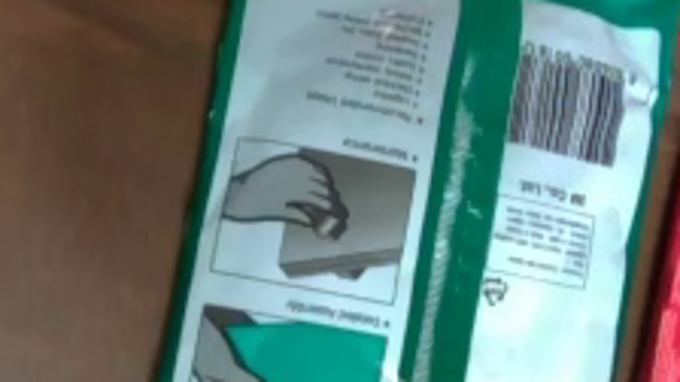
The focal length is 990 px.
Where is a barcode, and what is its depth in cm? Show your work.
Location: (569, 86)
Edge pixels: (555, 153), (579, 56)
Size in pixels = sqrt((579 - 555)**2 + (153 - 56)**2) = 100 px
Physical size ~ 3.0 cm
Depth = focal length * physical size / size in pixels = 990 * 3.0 / 100 = 29.7 cm
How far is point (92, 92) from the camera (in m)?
0.274
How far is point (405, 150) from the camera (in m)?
0.278
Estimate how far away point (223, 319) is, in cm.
26.4
